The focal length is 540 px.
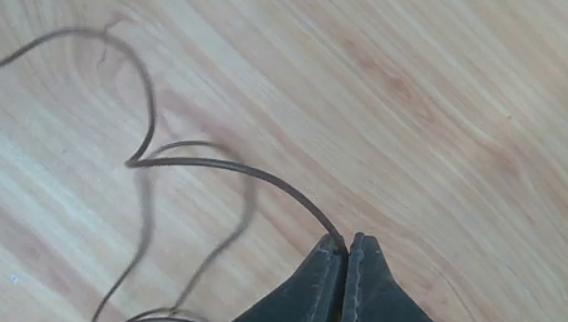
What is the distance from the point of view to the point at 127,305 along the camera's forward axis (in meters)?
0.27

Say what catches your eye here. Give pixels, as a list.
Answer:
- black cable (215, 166)

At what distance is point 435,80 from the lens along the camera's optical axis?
25.0 centimetres

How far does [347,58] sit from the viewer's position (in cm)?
25.3

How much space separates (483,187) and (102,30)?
19.2 centimetres

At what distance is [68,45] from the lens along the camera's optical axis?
0.26 meters

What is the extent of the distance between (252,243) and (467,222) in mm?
104

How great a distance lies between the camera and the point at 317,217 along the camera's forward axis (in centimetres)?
25.6

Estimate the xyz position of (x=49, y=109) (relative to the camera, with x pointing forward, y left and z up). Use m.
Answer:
(0.265, 0.106, 0.023)

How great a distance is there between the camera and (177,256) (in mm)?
263

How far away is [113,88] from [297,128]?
8.6 cm

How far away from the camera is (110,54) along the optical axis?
0.26m

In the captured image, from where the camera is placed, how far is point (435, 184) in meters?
0.25

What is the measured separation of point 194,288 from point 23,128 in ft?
0.35

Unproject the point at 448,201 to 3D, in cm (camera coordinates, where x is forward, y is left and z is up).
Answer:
(25.2, -8.0, -1.9)
